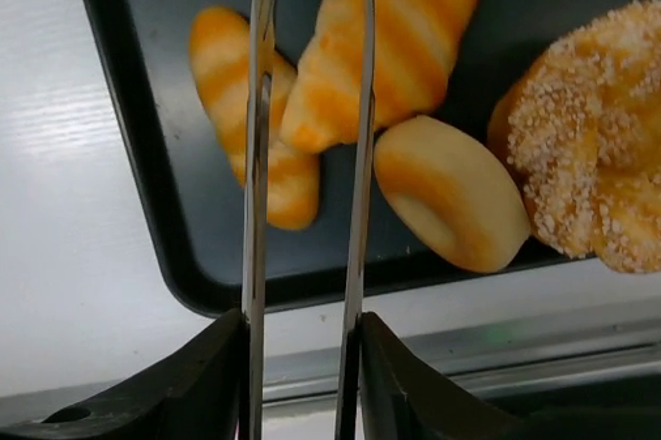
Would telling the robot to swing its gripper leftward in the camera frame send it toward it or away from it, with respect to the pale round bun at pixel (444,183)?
Away from it.

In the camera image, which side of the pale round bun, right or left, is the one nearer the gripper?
Left.

